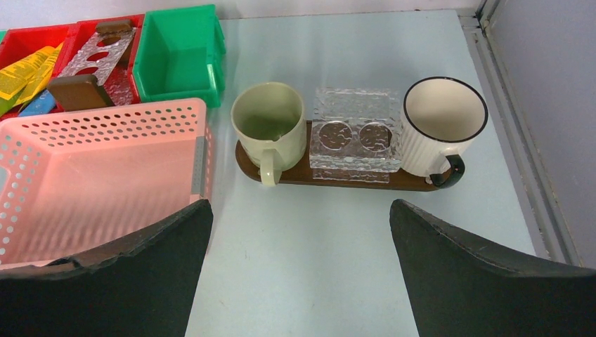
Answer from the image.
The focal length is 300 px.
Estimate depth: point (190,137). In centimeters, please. 47.3 centimeters
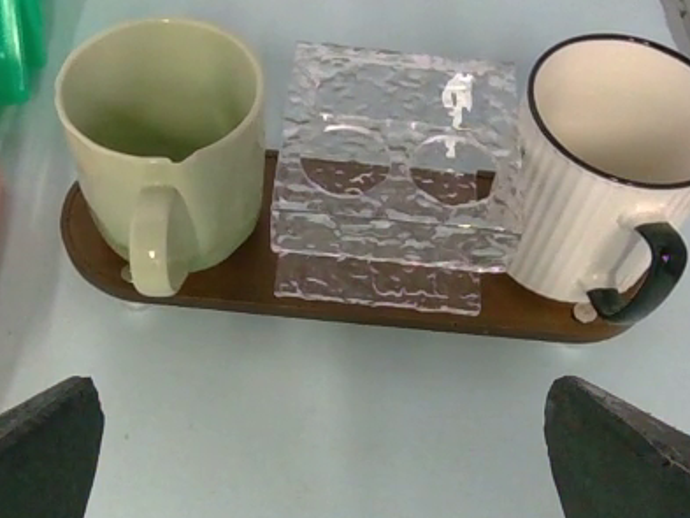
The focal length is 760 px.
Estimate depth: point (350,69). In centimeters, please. 34.0 centimeters
